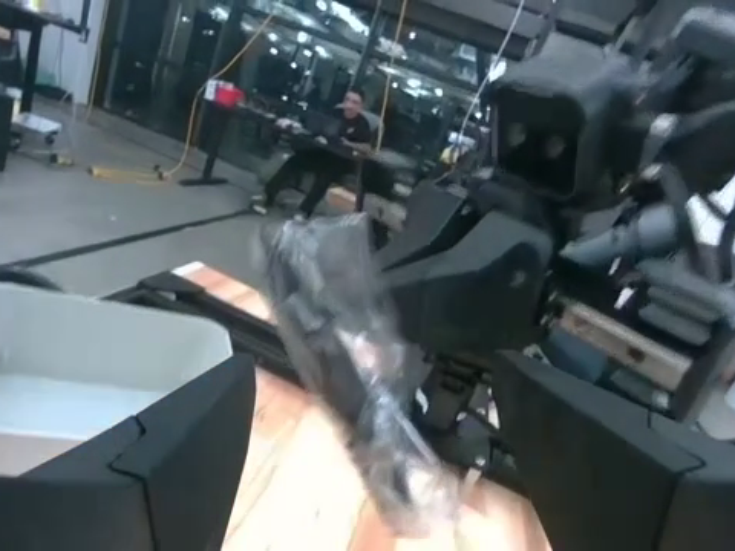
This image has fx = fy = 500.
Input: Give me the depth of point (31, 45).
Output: From the lens, point (31, 45) is about 3.44 metres away.
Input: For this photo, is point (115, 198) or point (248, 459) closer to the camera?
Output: Point (115, 198) and point (248, 459) differ in depth, and the closer of them is point (248, 459).
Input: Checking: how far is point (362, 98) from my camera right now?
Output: Point (362, 98) has a depth from the camera of 4.19 metres.
